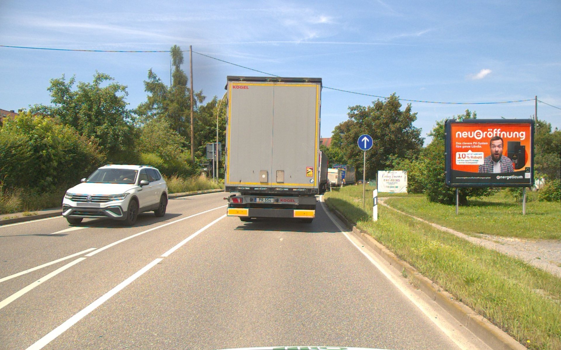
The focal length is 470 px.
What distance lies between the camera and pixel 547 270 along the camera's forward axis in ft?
29.7

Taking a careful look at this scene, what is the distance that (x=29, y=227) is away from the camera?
41.5ft

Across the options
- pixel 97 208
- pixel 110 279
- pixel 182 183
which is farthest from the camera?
pixel 182 183

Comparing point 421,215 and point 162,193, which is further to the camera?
point 421,215

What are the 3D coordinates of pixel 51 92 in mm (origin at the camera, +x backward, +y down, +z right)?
(-24283, -3896, -12028)

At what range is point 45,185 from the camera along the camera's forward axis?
17.8 meters

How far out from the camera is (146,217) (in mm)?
14412

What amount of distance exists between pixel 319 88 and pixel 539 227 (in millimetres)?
9794

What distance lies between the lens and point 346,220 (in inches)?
598

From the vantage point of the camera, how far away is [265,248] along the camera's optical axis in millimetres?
9789

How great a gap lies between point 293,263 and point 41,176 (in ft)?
45.1

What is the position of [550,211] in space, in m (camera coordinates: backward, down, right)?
(-22.43, 1.78, 12.59)

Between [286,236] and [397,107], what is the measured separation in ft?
117

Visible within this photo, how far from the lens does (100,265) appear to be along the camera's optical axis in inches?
305

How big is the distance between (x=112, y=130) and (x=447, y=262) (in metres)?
20.5

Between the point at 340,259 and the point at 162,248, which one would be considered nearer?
the point at 340,259

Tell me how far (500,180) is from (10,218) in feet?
61.5

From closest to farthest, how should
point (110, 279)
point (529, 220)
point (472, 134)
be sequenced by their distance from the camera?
point (110, 279), point (529, 220), point (472, 134)

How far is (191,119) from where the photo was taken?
41818 mm

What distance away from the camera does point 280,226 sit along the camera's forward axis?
45.1 feet

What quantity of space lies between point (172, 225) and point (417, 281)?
8558 mm

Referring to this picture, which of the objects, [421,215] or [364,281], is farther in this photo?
[421,215]

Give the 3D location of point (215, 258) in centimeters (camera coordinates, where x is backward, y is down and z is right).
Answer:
(-856, 150, -127)
